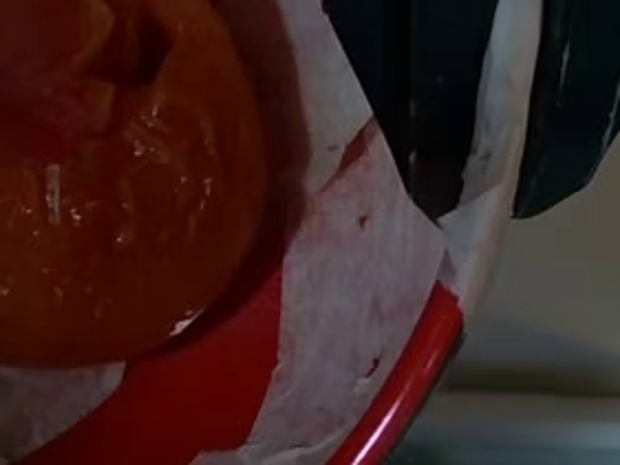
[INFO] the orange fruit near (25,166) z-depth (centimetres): 16
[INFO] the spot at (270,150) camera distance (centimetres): 18
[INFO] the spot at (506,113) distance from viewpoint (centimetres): 8
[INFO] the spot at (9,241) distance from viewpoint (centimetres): 16
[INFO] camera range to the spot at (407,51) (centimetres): 8
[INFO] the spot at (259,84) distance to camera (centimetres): 18
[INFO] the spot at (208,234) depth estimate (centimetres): 16
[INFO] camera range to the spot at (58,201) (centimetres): 16
